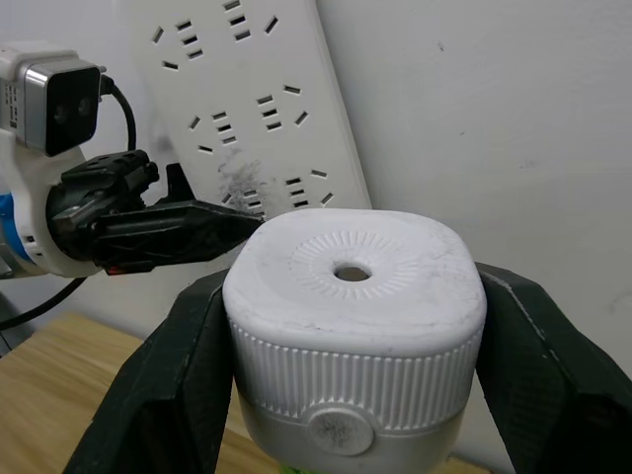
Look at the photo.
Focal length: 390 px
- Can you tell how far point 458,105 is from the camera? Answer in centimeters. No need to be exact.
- 18 centimeters
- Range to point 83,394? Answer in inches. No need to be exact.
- 16 inches
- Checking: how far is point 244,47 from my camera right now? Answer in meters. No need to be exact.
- 0.19 meters
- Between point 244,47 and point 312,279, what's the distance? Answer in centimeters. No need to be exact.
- 15 centimeters
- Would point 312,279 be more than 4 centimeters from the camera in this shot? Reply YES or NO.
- YES
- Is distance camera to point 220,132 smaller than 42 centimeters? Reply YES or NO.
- YES
